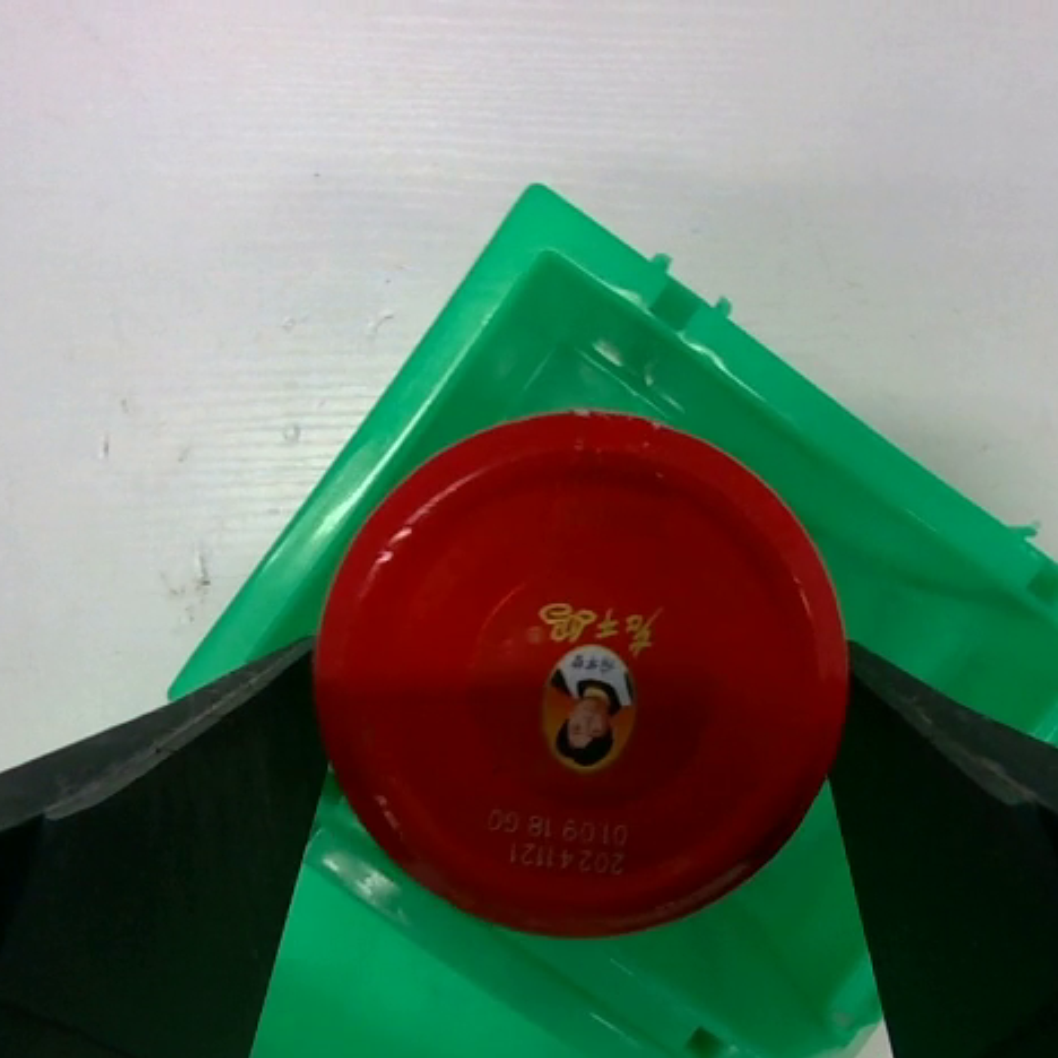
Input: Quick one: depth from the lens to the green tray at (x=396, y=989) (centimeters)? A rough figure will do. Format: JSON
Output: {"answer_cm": 25}
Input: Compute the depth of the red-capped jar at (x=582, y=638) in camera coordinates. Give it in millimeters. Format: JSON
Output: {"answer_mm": 107}
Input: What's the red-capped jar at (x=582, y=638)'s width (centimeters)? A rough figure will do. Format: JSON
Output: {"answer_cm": 6}
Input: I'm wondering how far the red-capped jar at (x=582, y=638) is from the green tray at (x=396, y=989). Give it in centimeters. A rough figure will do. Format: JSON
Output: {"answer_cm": 19}
